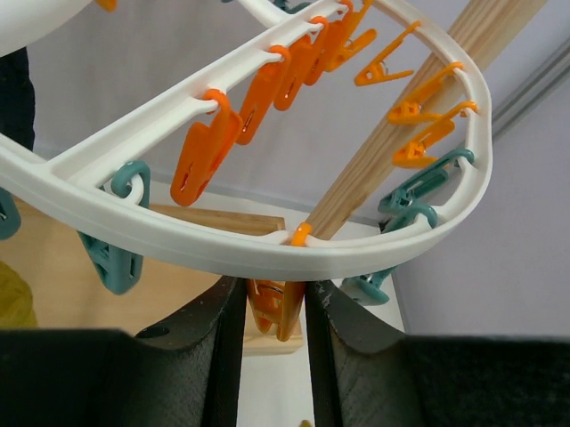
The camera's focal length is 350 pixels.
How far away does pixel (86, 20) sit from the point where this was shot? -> 46.5 centimetres.
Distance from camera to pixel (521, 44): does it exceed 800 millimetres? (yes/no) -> No.
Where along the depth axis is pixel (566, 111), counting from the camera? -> 51.6 centimetres.
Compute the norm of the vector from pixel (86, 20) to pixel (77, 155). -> 48.7 centimetres.
